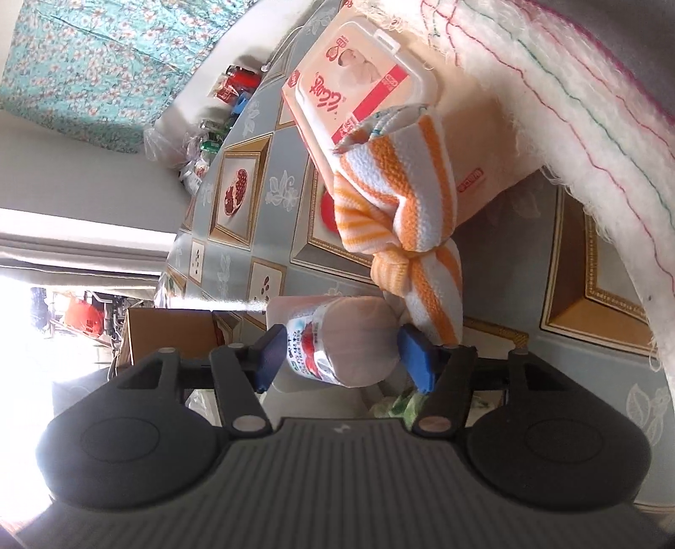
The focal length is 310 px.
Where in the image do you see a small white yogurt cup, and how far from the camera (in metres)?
(338, 342), 0.121 metres

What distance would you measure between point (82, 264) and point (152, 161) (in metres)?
0.764

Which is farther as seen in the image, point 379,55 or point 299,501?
point 379,55

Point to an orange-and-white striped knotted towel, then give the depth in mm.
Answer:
(401, 211), 116 mm

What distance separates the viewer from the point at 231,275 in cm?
36.3

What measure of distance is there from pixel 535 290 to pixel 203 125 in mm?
1909

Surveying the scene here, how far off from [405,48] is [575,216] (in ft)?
0.401

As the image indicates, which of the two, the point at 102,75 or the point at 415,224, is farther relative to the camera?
the point at 102,75

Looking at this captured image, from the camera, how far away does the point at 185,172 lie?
170.1 cm

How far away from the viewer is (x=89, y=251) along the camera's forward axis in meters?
1.322

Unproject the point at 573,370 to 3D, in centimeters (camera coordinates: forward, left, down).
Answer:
(11.5, -11.0, 5.1)

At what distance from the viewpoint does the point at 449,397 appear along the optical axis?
6.6 centimetres

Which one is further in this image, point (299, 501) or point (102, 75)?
point (102, 75)

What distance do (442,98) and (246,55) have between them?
1.674 metres

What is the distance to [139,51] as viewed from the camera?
1038 millimetres

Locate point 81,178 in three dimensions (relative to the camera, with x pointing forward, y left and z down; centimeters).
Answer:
(124.3, 143.1, -46.2)

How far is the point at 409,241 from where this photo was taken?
0.119 m

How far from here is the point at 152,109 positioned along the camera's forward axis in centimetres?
135.0

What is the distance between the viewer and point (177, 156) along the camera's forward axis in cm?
168.1
